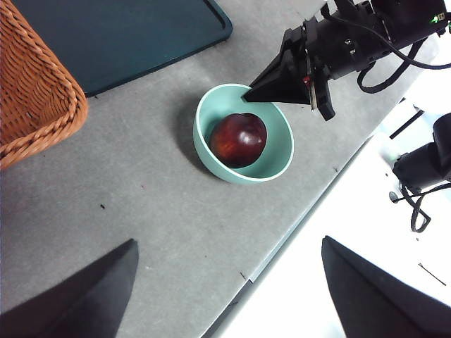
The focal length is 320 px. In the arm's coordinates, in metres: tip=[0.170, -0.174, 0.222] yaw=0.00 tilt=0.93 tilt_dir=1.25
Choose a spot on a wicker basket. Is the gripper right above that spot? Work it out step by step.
Wicker basket: pixel (43, 101)
Where the gripper would land: (145, 306)
Gap right in the picture ~ -0.117 m
Gap up in the picture ~ 0.158 m
Picture right, in the arm's axes = (cos(yaw), sin(yaw)) = (cos(0.00), sin(0.00)) = (1.000, 0.000)
Picture up, in the arm's axes = (-sin(yaw), cos(yaw)) = (0.000, 1.000)
Move = gap right * picture right + gap up * picture up = -0.117 * (1.000, 0.000) + 0.158 * (0.000, 1.000) = (-0.117, 0.158) m
New position = tip + move = (0.170, -0.174) + (-0.117, 0.158) = (0.053, -0.016) m
Length of the move = sqrt((-0.117)**2 + 0.158**2) = 0.197 m
Lined up (within 0.02 m)? 0.197 >= 0.02, so no
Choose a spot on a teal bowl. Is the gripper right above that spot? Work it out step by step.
Teal bowl: pixel (223, 101)
Where the gripper would land: (145, 306)
Gap right in the picture ~ 0.056 m
Gap up in the picture ~ 0.221 m
Picture right, in the arm's axes = (cos(yaw), sin(yaw)) = (cos(0.00), sin(0.00)) = (1.000, 0.000)
Picture up, in the arm's axes = (-sin(yaw), cos(yaw)) = (0.000, 1.000)
Move = gap right * picture right + gap up * picture up = 0.056 * (1.000, 0.000) + 0.221 * (0.000, 1.000) = (0.056, 0.221) m
New position = tip + move = (0.170, -0.174) + (0.056, 0.221) = (0.226, 0.047) m
Length of the move = sqrt(0.056**2 + 0.221**2) = 0.228 m
Lined up (within 0.02 m)? 0.228 >= 0.02, so no
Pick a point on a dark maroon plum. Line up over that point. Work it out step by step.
Dark maroon plum: pixel (238, 136)
Where the gripper would land: (145, 306)
Gap right in the picture ~ 0.068 m
Gap up in the picture ~ 0.163 m
Picture right, in the arm's axes = (cos(yaw), sin(yaw)) = (cos(0.00), sin(0.00)) = (1.000, 0.000)
Picture up, in the arm's axes = (-sin(yaw), cos(yaw)) = (0.000, 1.000)
Move = gap right * picture right + gap up * picture up = 0.068 * (1.000, 0.000) + 0.163 * (0.000, 1.000) = (0.068, 0.163) m
New position = tip + move = (0.170, -0.174) + (0.068, 0.163) = (0.238, -0.011) m
Length of the move = sqrt(0.068**2 + 0.163**2) = 0.177 m
Lined up before the move (within 0.02 m)? 0.177 >= 0.02, so no
